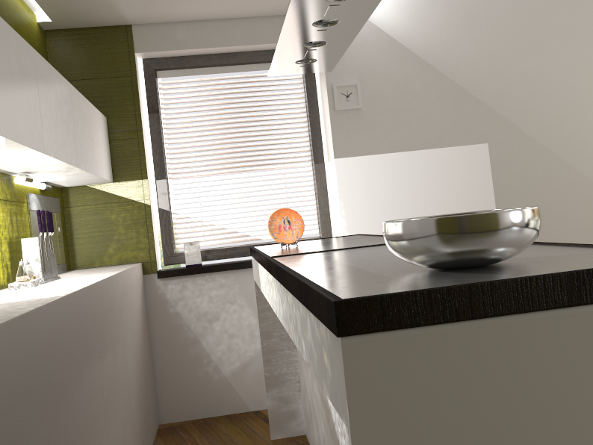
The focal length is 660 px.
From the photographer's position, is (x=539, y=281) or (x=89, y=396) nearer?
(x=539, y=281)

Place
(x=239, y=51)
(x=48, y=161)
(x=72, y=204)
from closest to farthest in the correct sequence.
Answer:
(x=48, y=161) → (x=72, y=204) → (x=239, y=51)

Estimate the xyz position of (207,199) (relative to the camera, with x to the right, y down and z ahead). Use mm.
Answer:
(-621, -160, 4671)

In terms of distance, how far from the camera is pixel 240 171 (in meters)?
4.70

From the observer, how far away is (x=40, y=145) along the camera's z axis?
8.71 ft

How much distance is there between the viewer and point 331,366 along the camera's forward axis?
1.09m

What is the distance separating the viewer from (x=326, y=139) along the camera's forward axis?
4685mm

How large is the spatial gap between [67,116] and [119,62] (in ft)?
4.39

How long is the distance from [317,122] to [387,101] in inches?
21.0

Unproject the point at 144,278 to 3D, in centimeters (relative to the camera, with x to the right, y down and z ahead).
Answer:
(-101, 37, 443)

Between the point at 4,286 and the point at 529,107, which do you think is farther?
the point at 529,107

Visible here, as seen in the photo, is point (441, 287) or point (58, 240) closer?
point (441, 287)

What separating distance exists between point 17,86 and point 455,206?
303 centimetres

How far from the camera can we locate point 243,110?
4716 mm

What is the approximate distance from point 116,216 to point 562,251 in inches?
137

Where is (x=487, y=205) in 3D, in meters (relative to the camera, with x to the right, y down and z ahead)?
(1.33, -0.12, 4.59)

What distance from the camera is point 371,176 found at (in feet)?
14.8

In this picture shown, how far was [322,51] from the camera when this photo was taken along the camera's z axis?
9.59ft

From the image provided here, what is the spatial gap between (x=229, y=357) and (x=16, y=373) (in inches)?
113

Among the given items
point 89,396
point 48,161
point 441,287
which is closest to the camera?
point 441,287

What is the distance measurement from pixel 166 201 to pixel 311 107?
1.22 m

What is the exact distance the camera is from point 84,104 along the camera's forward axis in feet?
12.0

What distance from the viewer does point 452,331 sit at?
3.23 feet
